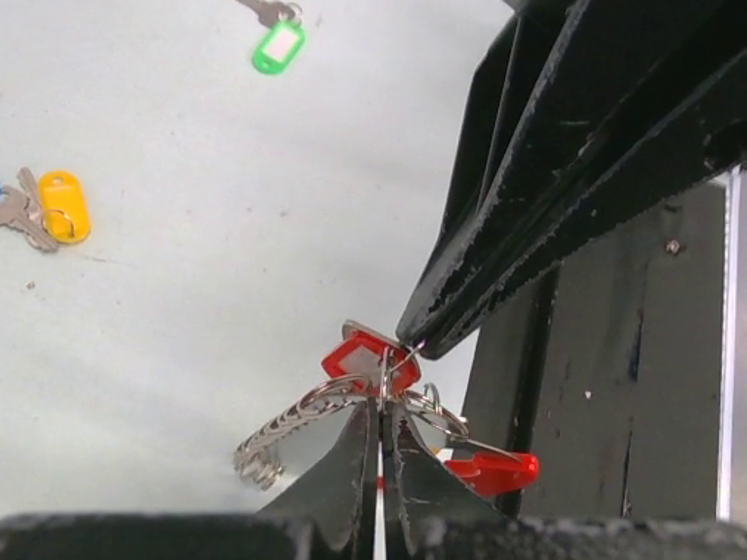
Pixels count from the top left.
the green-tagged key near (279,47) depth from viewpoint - 0.396m
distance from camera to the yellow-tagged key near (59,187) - 0.326m
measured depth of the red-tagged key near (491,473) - 0.195m
